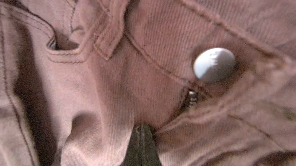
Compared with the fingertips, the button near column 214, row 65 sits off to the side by 45 millimeters right.
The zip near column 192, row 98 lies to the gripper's right.
